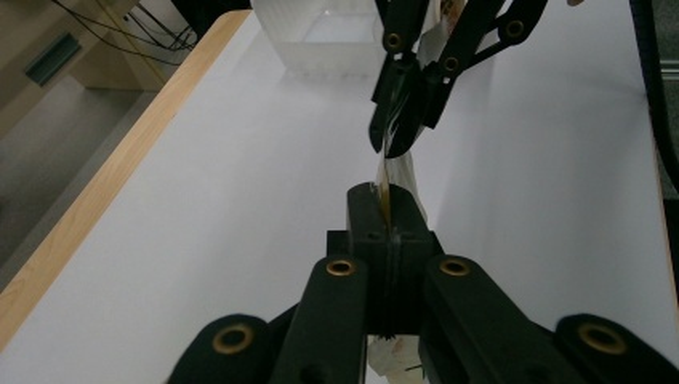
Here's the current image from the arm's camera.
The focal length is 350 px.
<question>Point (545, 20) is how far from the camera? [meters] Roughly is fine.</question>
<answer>0.37</answer>
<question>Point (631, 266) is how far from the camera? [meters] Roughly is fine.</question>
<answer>0.23</answer>
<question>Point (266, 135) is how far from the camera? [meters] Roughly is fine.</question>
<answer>0.38</answer>
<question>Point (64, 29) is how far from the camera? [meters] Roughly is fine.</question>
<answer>1.20</answer>
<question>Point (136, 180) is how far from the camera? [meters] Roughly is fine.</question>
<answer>0.39</answer>
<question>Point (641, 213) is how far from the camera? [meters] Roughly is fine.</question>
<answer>0.25</answer>
